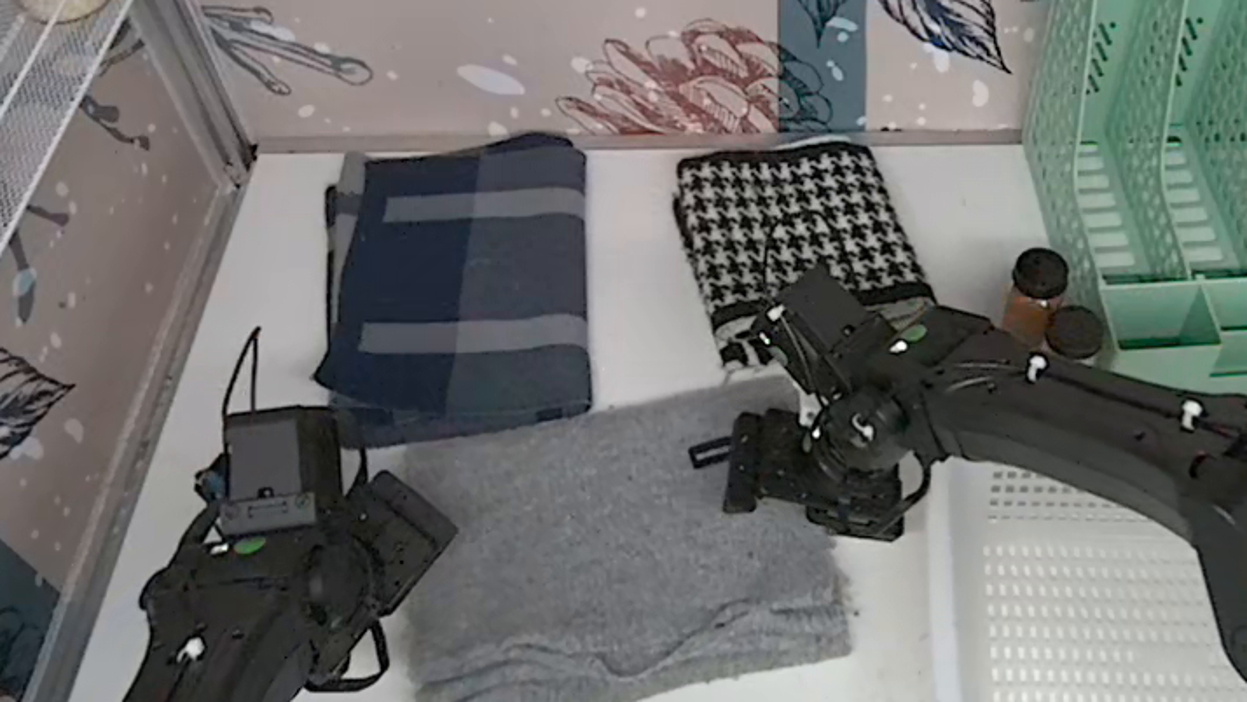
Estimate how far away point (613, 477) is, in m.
0.95
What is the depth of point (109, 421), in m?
1.10
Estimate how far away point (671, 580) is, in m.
0.90
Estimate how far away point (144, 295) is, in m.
1.15
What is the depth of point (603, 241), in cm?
116.6
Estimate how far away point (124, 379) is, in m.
1.12
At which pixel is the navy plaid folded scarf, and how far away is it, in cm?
(468, 261), 111.8 cm
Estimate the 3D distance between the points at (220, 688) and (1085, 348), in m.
0.65
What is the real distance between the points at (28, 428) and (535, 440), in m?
0.38
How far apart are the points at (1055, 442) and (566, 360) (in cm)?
52.5
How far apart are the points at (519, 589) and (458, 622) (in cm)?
4.6
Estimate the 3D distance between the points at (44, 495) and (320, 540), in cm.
46.8
